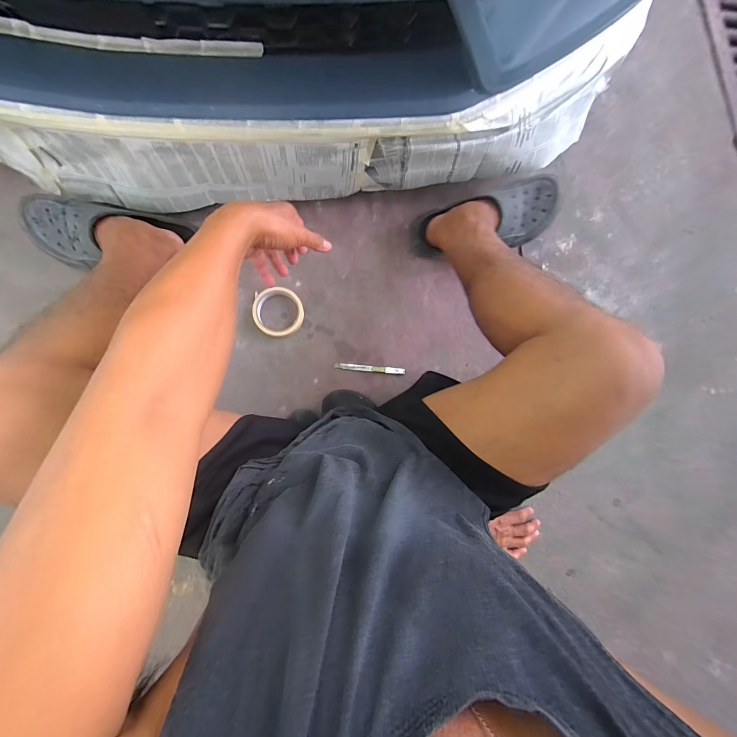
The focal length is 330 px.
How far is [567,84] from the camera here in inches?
21.56

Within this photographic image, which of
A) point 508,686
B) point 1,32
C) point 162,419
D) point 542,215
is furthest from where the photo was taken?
point 542,215

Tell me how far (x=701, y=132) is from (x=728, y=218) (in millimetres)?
219

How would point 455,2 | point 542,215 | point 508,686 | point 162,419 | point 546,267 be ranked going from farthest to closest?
1. point 546,267
2. point 542,215
3. point 455,2
4. point 162,419
5. point 508,686

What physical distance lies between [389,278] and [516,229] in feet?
0.839

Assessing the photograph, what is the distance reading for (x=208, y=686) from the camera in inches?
5.83

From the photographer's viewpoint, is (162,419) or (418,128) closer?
(162,419)

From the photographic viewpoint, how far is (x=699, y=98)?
0.798 m

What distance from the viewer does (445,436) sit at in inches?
16.78

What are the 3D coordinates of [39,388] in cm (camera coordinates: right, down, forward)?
(-30.5, 1.9, 30.3)

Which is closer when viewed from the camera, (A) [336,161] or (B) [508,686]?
(B) [508,686]

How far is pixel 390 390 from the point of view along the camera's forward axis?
64.5cm

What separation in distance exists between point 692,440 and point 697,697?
527mm

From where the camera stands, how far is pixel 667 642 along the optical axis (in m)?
0.692

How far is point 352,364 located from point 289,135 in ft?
1.251

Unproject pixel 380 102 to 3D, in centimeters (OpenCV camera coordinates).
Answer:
(1.8, -39.9, 49.1)

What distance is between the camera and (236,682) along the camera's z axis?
153 millimetres

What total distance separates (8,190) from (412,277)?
2.506 feet

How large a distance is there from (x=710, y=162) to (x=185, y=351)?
47.47 inches

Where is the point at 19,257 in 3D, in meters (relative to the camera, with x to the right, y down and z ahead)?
(-0.633, -0.201, 0.592)

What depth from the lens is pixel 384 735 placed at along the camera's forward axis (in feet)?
0.465

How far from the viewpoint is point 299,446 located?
0.437m

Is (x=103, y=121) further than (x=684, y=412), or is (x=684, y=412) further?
(x=684, y=412)
